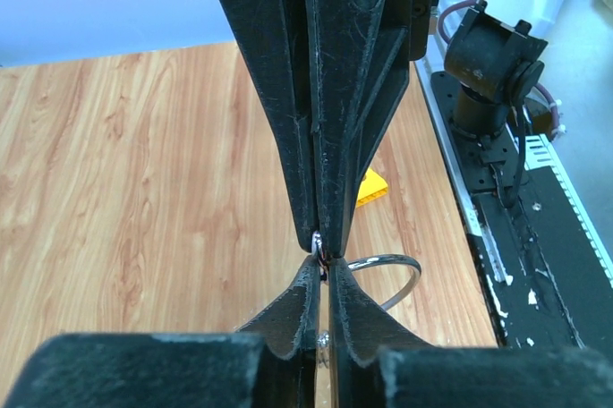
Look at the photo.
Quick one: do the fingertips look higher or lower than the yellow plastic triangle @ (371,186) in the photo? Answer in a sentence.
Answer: The fingertips are lower in the photo.
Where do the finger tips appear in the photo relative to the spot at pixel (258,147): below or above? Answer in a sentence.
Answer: The finger tips appear below the spot at pixel (258,147) in the photo.
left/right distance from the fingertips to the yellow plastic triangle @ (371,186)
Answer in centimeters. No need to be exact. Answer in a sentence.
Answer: Lining my fingers up with the yellow plastic triangle @ (371,186) takes a sideways move of 5 centimetres right.
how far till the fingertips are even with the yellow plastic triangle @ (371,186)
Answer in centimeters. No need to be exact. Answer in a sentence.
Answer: The axial distance from the jaws to the yellow plastic triangle @ (371,186) is 22 centimetres.
